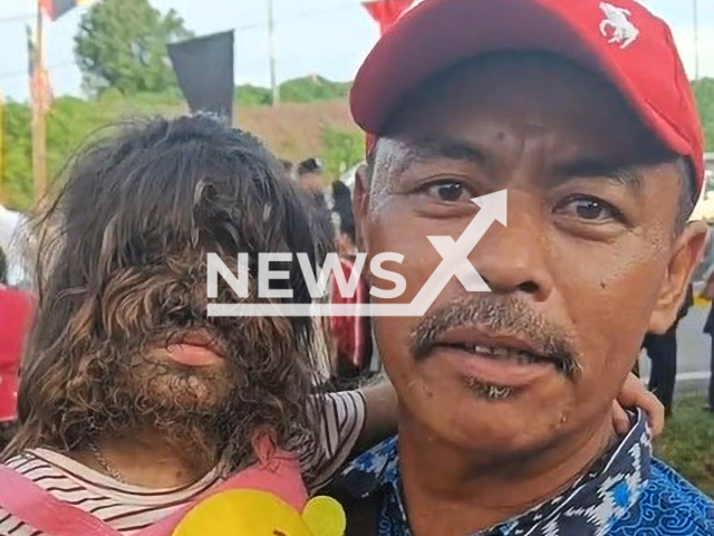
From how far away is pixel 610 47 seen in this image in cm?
113

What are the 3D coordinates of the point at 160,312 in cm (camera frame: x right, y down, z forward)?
(-24, 5, 143)

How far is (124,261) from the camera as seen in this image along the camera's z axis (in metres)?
1.48

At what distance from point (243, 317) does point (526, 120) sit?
48 cm

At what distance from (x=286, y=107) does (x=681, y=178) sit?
32.4 m

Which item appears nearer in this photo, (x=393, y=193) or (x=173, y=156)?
(x=393, y=193)

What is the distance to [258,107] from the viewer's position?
109 ft

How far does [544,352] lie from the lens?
44.4 inches

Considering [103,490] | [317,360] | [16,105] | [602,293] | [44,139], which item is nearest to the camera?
[602,293]

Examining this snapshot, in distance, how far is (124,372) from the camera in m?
1.44

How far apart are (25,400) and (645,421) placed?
0.82 m

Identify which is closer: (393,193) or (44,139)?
(393,193)

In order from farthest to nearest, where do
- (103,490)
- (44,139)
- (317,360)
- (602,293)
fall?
(44,139) > (317,360) > (103,490) > (602,293)

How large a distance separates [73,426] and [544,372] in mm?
647

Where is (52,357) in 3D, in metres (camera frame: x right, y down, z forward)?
(-0.40, 0.12, 1.51)

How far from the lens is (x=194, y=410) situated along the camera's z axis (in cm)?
143

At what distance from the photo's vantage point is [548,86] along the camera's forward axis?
1.17 m

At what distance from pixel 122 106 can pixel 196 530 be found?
831 mm

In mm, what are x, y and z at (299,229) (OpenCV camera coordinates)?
(-80, -54, 1612)

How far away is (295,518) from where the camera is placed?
1378mm

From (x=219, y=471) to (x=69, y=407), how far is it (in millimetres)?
207

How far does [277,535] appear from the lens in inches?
53.2

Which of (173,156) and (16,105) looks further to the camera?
(16,105)
